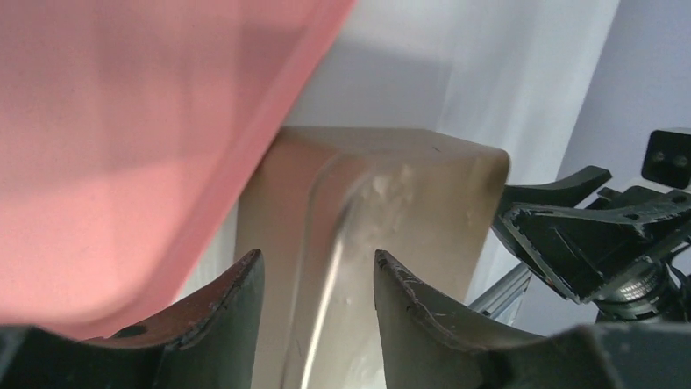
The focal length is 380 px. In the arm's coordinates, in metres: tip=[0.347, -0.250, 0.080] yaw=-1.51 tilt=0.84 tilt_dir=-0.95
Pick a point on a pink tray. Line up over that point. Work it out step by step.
Pink tray: pixel (122, 97)
Spot straight below the gripper: (234, 206)
Offset right in the picture ~ -0.040 m
Offset up in the picture ~ 0.059 m
Picture right, in the arm's axes = (cos(yaw), sin(yaw)) = (cos(-1.51), sin(-1.51)) = (0.061, -0.998)
Picture up, in the arm's axes = (-sin(yaw), cos(yaw)) = (0.998, 0.061)
Move = offset right * picture right + offset up * picture up = -0.040 * (0.061, -0.998) + 0.059 * (0.998, 0.061) = (0.056, 0.044) m
New position = tip + move = (0.347, -0.250) + (0.056, 0.044) = (0.403, -0.206) m
Distance to move = sqrt(0.056**2 + 0.044**2) = 0.071 m
Already lined up (within 0.02 m)? 0.071 >= 0.02, so no
